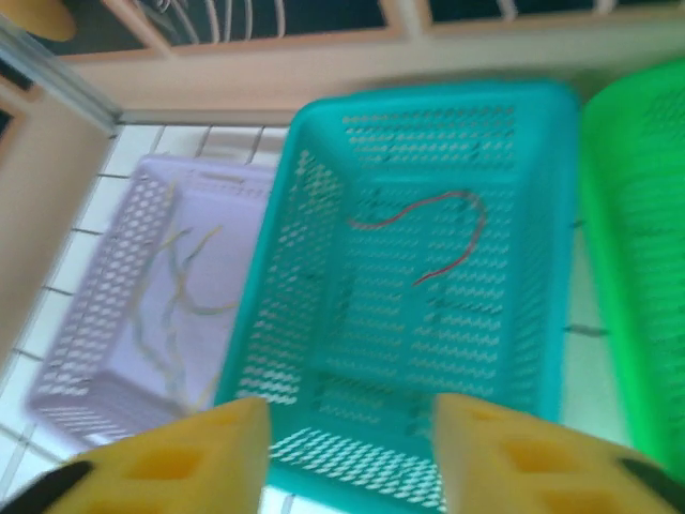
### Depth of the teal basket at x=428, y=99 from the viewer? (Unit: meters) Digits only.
0.382

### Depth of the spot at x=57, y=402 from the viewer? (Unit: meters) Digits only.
0.491

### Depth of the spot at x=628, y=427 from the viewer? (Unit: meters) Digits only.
0.259

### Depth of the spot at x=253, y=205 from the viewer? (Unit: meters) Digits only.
0.552

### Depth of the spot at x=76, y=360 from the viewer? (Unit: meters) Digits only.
0.521

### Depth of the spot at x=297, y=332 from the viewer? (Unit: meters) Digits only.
0.433

